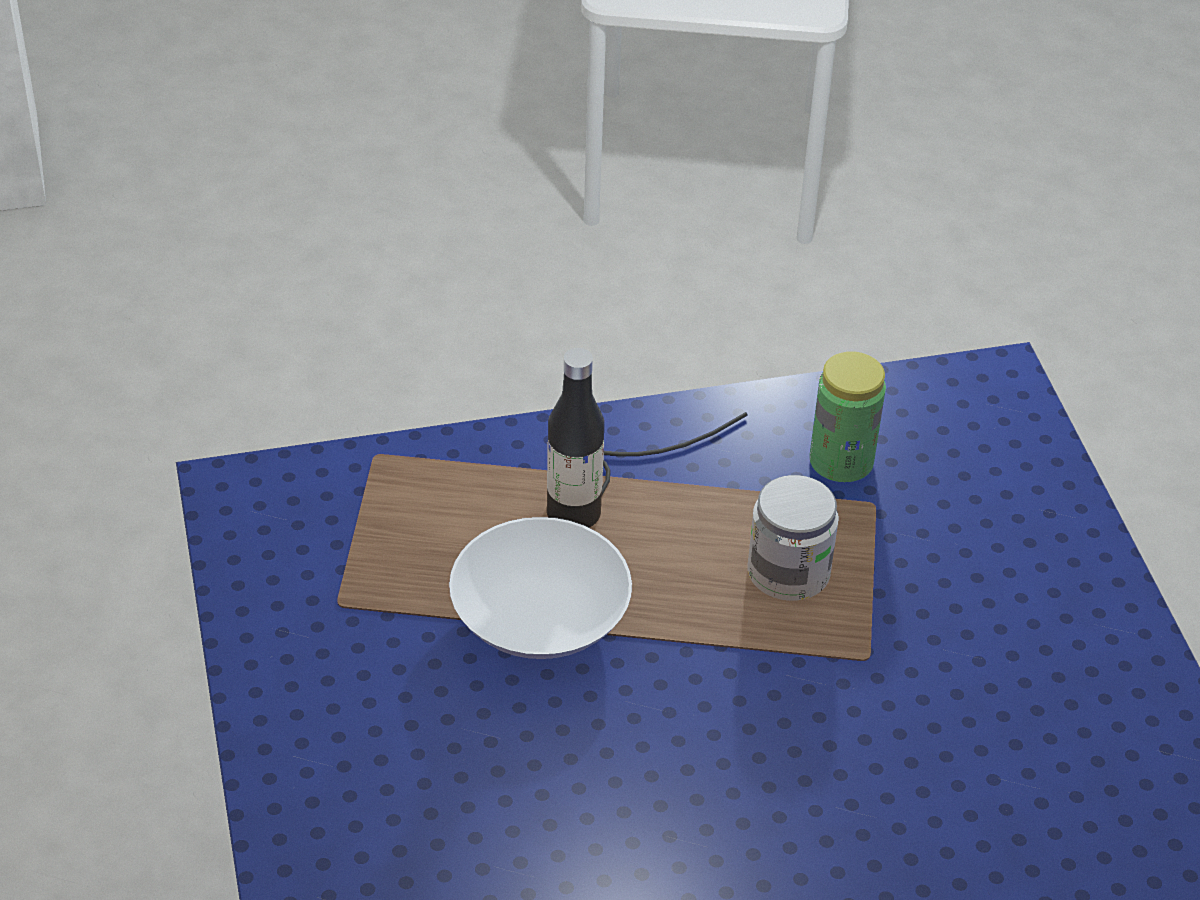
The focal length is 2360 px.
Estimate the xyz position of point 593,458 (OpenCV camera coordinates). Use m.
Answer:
(-0.007, 0.009, 2.506)

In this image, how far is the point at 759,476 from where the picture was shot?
2.648 m

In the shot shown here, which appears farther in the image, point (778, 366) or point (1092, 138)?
point (1092, 138)

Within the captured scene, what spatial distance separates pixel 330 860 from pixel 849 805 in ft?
1.678

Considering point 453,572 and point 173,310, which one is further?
point 173,310

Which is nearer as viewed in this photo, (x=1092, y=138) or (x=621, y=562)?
(x=621, y=562)

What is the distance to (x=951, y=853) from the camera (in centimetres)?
229.5

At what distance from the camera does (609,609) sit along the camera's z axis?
2470mm

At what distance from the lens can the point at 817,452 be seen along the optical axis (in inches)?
103.48

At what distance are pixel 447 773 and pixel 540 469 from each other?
0.432 metres

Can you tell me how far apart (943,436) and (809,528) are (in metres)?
0.331

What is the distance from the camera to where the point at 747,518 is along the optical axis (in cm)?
259.8

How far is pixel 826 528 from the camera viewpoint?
2.450 metres

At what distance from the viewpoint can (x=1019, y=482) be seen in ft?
8.703

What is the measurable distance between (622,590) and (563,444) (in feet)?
0.544

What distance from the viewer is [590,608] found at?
8.171 feet

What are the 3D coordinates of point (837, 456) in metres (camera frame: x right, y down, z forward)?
(0.263, 0.007, 2.610)
